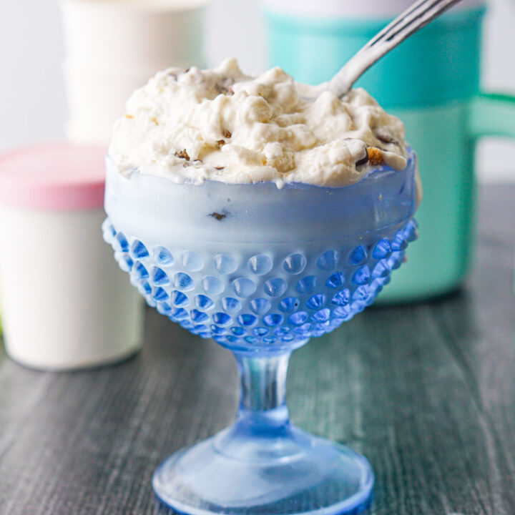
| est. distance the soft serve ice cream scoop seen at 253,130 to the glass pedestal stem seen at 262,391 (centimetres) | 10 |
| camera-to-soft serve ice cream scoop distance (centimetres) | 43 |
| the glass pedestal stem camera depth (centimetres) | 49 |
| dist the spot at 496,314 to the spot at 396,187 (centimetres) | 21 |
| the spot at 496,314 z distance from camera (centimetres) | 63 |
